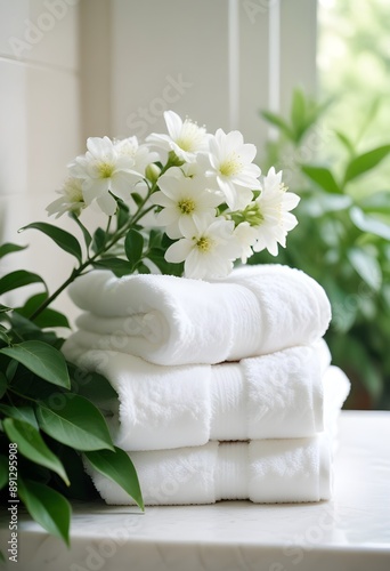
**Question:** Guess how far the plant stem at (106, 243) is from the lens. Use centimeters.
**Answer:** 153.5 centimeters

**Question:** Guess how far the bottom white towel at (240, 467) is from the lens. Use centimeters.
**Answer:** 140.0 centimeters

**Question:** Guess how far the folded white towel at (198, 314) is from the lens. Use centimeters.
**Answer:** 139.5 centimeters

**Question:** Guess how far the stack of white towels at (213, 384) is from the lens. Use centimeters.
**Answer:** 140.4 centimeters

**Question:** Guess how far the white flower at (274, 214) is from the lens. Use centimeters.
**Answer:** 144.5 centimeters

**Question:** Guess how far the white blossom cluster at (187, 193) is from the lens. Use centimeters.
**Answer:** 142.7 centimeters

